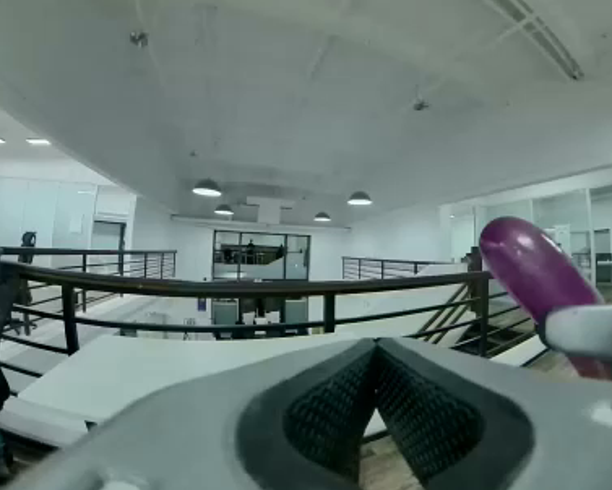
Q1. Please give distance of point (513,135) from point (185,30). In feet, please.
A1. 16.9 ft.

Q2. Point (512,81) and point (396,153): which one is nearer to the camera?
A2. Point (512,81).

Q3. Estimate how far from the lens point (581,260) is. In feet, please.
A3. 9.7 ft.

